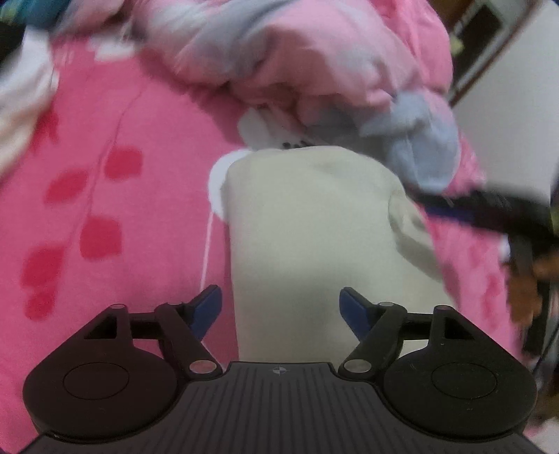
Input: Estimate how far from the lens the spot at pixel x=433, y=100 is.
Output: Maybe 31.3 cm.
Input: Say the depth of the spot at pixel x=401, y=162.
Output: Depth: 32.3 cm.
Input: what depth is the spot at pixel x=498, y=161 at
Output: Approximately 110.7 cm.
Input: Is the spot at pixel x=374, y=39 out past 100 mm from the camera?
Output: Yes.
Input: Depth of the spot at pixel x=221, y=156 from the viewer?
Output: The spot at pixel x=221, y=156 sits about 27.4 cm away.
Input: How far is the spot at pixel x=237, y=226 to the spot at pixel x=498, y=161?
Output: That's roughly 163.6 cm.
